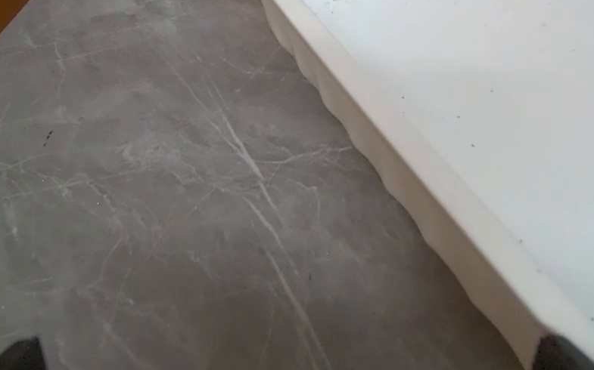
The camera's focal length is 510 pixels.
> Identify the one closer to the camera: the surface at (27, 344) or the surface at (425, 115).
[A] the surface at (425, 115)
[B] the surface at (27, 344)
[B] the surface at (27, 344)
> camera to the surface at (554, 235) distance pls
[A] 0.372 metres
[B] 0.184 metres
[B] 0.184 metres
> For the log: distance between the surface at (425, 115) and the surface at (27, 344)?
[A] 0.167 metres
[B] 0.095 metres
[A] 0.167 metres
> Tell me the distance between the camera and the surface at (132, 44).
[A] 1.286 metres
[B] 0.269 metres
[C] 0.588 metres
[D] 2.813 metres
[B] 0.269 metres
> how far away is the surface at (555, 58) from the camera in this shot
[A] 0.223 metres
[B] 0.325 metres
[A] 0.223 metres
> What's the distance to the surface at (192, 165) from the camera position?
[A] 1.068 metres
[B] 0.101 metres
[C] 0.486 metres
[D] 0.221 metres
[D] 0.221 metres
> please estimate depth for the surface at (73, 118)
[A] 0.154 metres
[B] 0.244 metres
[B] 0.244 metres
